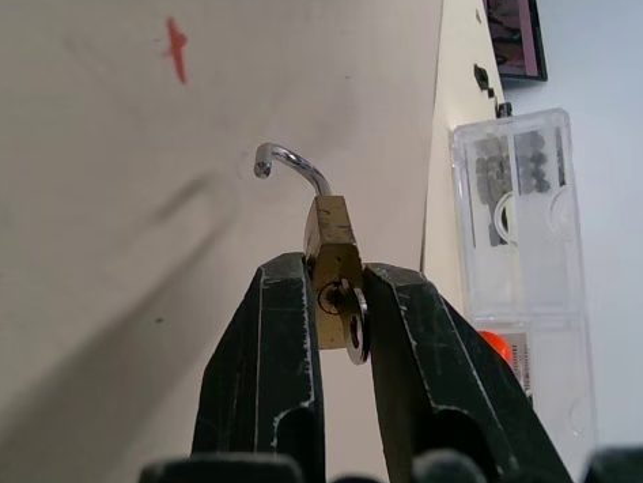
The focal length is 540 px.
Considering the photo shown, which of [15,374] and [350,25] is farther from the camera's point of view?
[350,25]

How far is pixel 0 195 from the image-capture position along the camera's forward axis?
8.2 cm

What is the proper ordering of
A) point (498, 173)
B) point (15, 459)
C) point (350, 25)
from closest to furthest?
point (15, 459) → point (350, 25) → point (498, 173)

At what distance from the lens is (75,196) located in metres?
0.09

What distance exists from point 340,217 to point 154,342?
46mm

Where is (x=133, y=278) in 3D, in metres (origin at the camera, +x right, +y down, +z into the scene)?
(-0.037, 0.007, 0.105)

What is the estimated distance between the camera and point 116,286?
3.95 inches

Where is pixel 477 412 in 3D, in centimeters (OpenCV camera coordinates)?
(1.8, 2.0, 6.4)

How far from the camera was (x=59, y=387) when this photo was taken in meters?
0.09

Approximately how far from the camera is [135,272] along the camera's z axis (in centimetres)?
10.5

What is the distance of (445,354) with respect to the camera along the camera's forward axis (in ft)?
0.23

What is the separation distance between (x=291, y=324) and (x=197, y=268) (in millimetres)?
52

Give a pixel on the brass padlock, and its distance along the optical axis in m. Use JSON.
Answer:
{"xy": [332, 245], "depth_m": 0.103}

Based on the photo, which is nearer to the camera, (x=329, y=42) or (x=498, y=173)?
(x=329, y=42)

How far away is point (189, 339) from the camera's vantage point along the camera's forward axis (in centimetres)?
11.8

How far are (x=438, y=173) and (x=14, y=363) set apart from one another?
347 mm

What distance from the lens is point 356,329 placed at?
3.94 inches

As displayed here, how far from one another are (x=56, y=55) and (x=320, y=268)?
0.06 metres
